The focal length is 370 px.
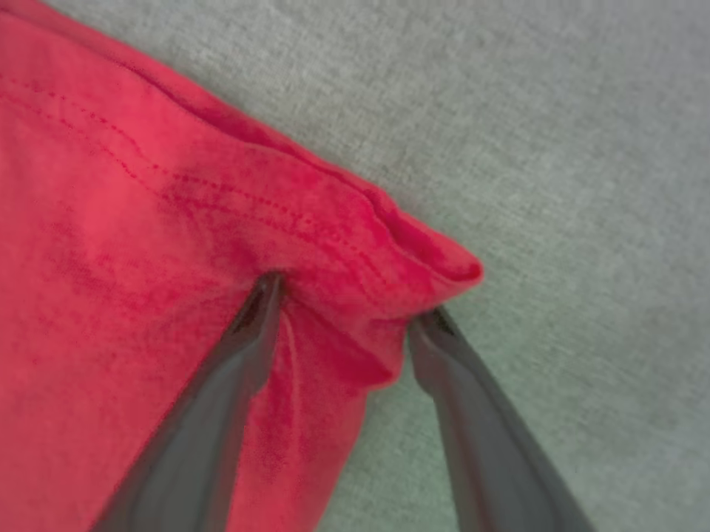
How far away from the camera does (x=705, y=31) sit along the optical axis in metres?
0.085

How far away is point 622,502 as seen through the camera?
0.355 ft

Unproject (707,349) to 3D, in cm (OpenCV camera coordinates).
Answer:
(9.7, 2.3, 10.1)

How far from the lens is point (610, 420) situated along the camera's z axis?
10.3cm

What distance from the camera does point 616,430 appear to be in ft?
0.341

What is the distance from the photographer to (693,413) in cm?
10.4

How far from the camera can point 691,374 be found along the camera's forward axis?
10.2 centimetres

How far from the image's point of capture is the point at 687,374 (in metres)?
0.102

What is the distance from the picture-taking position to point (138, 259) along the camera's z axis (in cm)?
9.7

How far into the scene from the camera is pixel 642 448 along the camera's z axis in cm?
10.5
